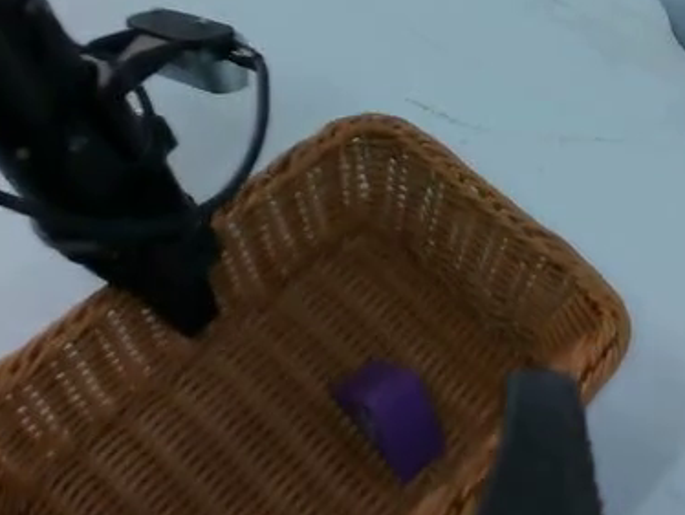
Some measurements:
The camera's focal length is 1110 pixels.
Moving the block near (392, 413) over to the basket near (566, 308) requires a horizontal shift in the frame to the right.
In image terms, the vertical direction the block near (392, 413) must move to reach the basket near (566, 308) is up.
